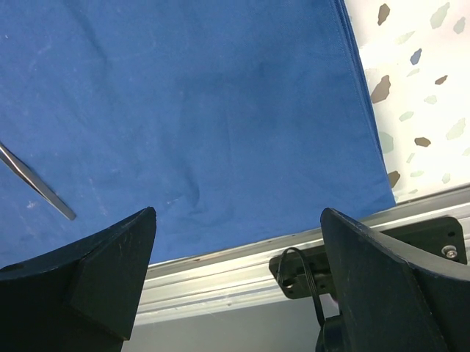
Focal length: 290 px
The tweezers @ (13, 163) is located 28.3 centimetres from the end effector's fingertips.
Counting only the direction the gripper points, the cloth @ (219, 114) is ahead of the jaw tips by 12.2 centimetres.
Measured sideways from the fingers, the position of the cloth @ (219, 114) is 1.7 centimetres left.
